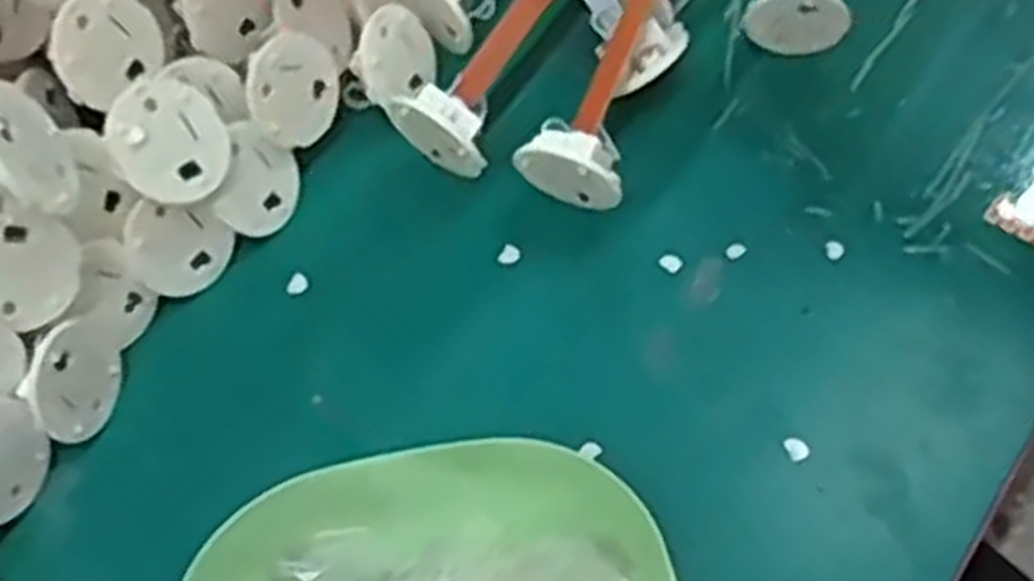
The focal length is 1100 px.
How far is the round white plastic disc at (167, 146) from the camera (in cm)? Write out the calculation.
Endpoints: (167, 71), (167, 205)
True size: about 4.4 cm
Size in pixels = 205 - 71 = 134 px
Depth = focal length * true size / size in pixels = 1100 * 4.4 / 134 = 36.1 cm
